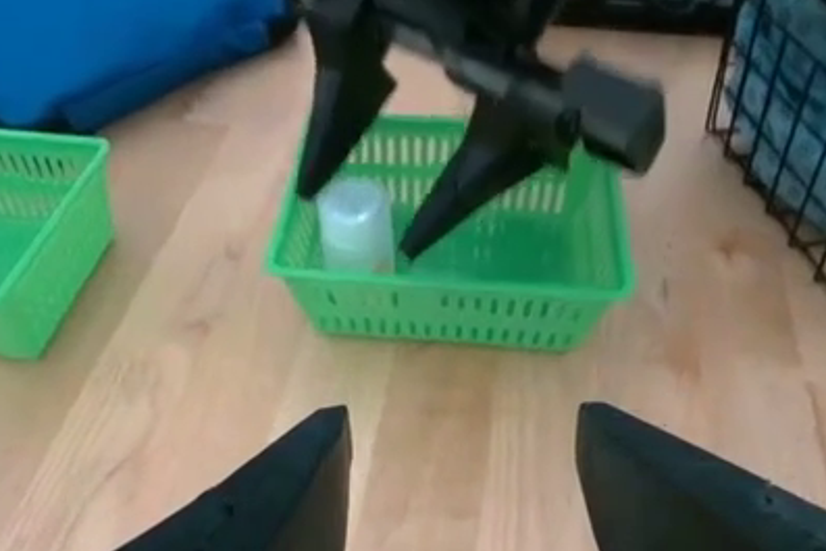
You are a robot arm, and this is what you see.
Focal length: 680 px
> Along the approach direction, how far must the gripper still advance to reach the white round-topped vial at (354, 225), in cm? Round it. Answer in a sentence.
Counting only the direction the gripper points, the white round-topped vial at (354, 225) is ahead of the jaw tips by 19 centimeters.
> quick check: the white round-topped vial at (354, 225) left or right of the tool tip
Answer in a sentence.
To grasp the white round-topped vial at (354, 225), the jaws have to slide left.
